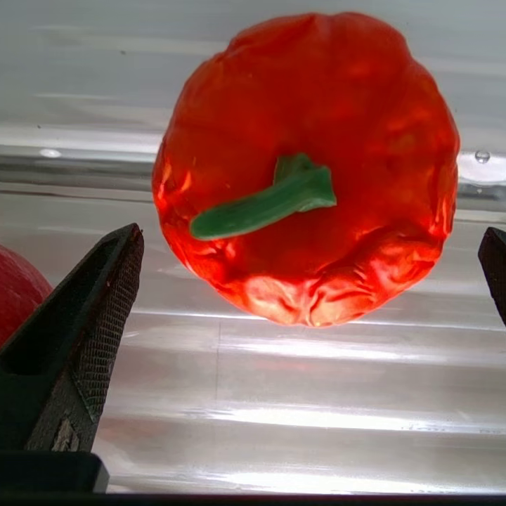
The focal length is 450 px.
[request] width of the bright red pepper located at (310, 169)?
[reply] 7.4 cm.
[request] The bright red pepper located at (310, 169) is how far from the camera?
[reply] 9.5 cm.
